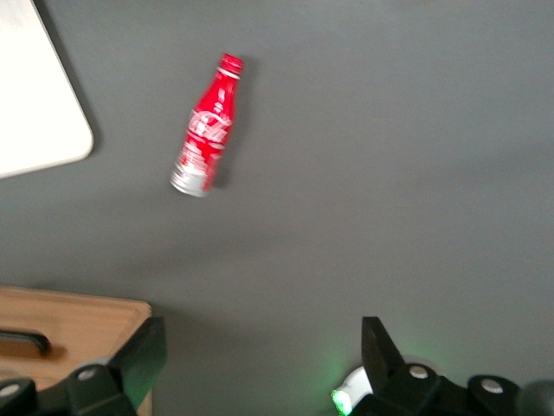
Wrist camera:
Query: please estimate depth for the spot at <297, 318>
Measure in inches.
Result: about 23.7 in
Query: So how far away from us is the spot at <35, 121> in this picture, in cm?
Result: about 45.2 cm
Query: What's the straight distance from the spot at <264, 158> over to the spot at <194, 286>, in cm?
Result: about 25.4 cm
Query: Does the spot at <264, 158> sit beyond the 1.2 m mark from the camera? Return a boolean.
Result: false
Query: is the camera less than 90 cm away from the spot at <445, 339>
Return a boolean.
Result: true
